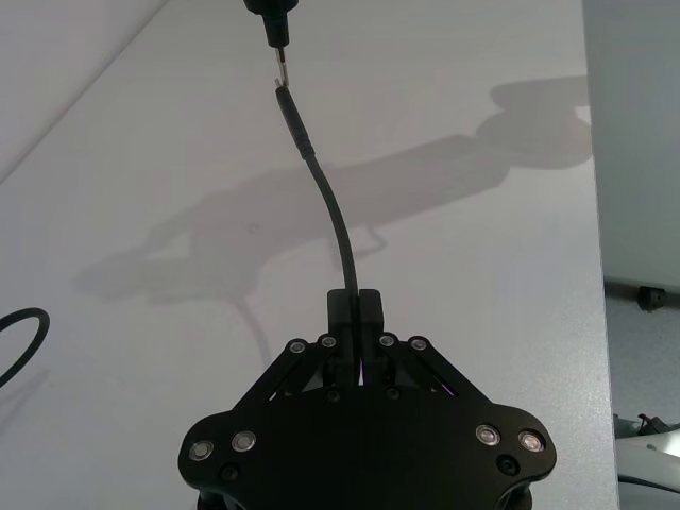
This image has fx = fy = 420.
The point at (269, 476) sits 9.3 cm from the camera.
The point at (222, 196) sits 35.6 cm from the camera.
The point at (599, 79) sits 79.0 cm from the camera.
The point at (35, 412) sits 27.1 cm from the camera.
